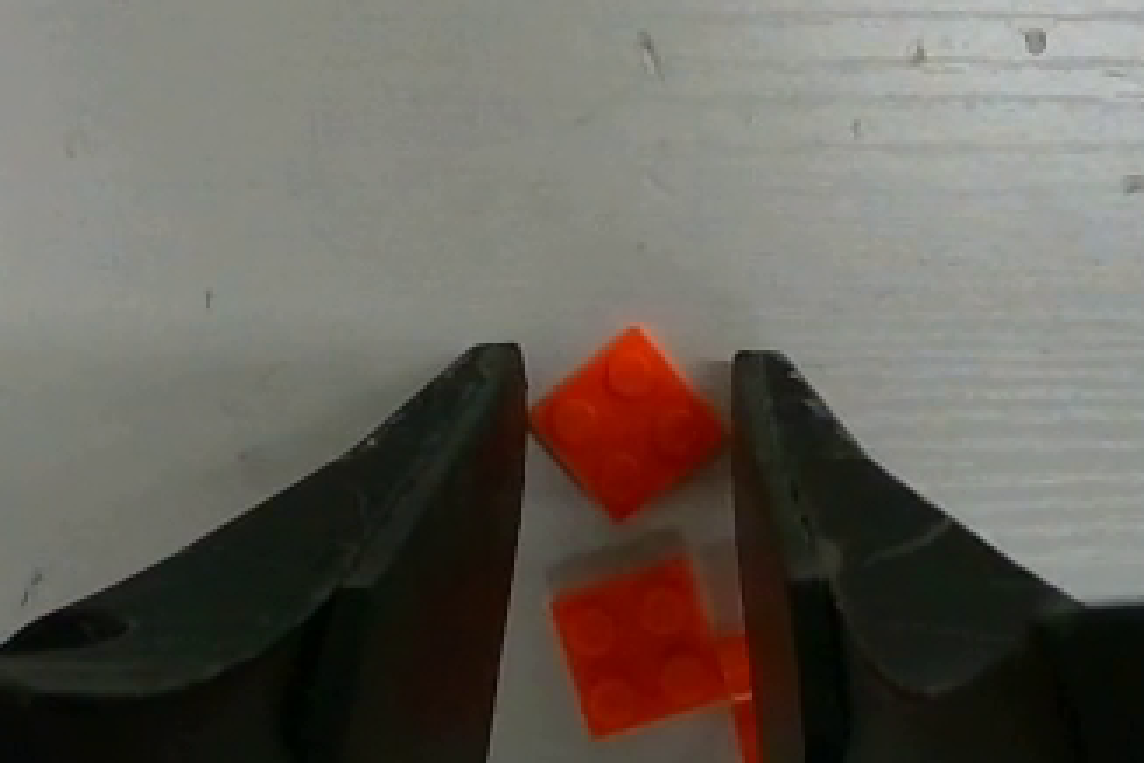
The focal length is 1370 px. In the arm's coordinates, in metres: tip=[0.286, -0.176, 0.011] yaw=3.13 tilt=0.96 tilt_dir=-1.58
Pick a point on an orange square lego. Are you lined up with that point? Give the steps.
Orange square lego: pixel (617, 421)
Going straight down, the gripper lands at: (648, 378)
Offset right in the image ≈ -0.004 m
Offset up in the image ≈ -0.005 m
Image right, in the arm's axes = (cos(yaw), sin(yaw)) = (cos(3.13), sin(3.13)) = (-1.000, 0.012)
Image up, in the arm's axes = (-sin(yaw), cos(yaw)) = (-0.012, -1.000)
Move = offset right · image right + offset up · image up = -0.004 · (-1.000, 0.012) + (-0.005) · (-0.012, -1.000) = (0.004, 0.005) m
New position = tip + move = (0.286, -0.176) + (0.004, 0.005) = (0.290, -0.171) m
Length of the move = √(0.004² + 0.005²) = 0.006 m
Lined up (within 0.02 m)? 0.006 < 0.02, so yes
